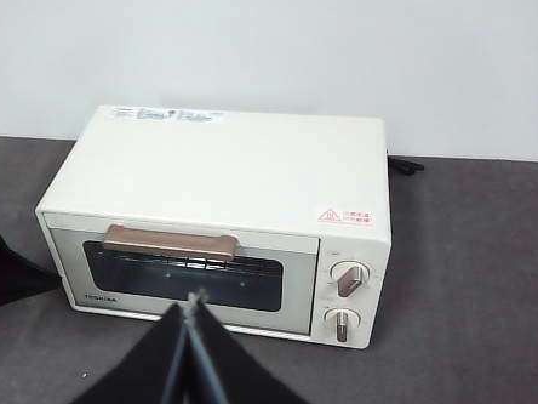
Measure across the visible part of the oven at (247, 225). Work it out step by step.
True span: about 35.3 cm
Opposite edges: (36, 212), (390, 235)
Apparent span = sqrt((390 - 36)^2 + (235 - 212)^2) = 355 px
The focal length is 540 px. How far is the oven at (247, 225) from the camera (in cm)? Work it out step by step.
Distance from the camera = focal length * true span / apparent span = 540 * 35.3 / 355 = 53.7 cm
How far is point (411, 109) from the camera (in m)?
0.849
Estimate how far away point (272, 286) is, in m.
0.586
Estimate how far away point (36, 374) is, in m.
0.654
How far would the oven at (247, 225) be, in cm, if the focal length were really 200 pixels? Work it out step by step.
Distance from the camera = focal length * true span / apparent span = 200 * 35.3 / 355 = 19.9 cm
